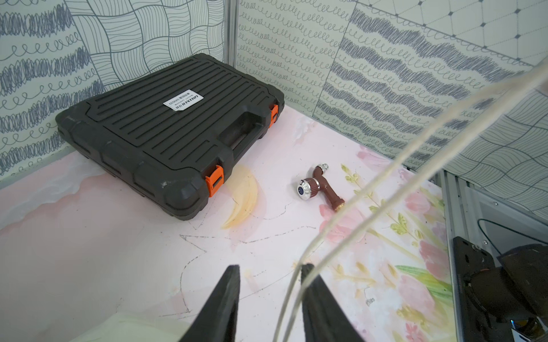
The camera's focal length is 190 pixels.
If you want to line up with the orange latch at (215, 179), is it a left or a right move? Left, I think.
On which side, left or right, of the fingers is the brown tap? From what I can see, right.
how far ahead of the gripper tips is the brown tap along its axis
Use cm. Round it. 26 cm ahead.
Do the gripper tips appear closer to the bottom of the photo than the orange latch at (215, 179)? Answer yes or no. Yes.
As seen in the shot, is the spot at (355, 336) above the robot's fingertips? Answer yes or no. No.
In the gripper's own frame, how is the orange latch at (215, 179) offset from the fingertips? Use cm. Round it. Move the gripper 9 cm left, 8 cm down and 21 cm forward.
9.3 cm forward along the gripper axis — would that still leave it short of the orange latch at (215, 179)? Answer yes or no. yes
